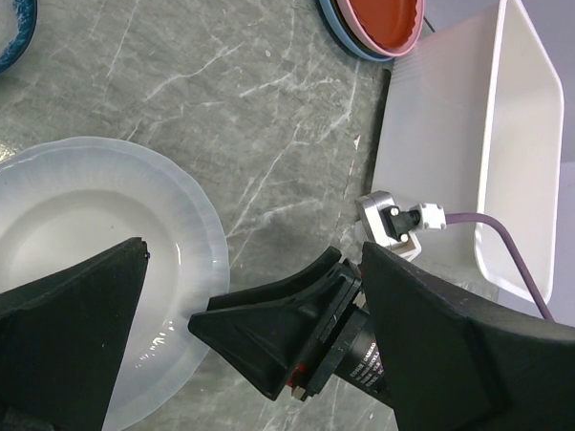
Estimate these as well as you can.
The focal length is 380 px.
Query: Suppose you stand behind the camera facing the same way. Which shoulder, right or left, is the small blue patterned bowl seen at [0, 5] farther from?
Result: right
Query: Which vertical edge of the picture, right or left, is furthest from the white plate seen at [64, 201]?
Result: right
